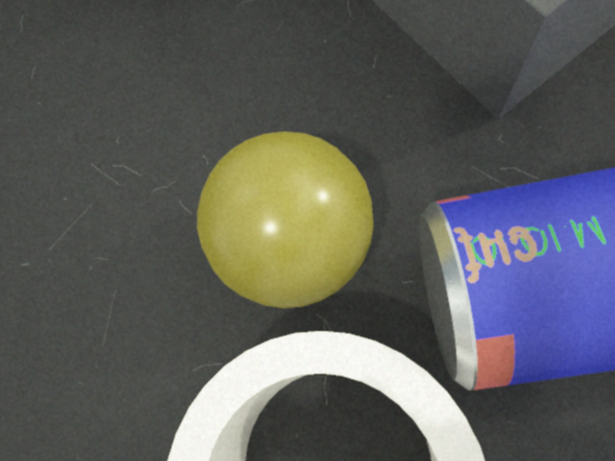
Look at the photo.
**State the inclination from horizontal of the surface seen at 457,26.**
Approx. 90 deg.

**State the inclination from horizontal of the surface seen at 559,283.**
Approx. 9 deg.

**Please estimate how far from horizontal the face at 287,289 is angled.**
Approx. 63 deg.

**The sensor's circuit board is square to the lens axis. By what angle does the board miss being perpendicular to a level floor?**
Approx. 72 deg.

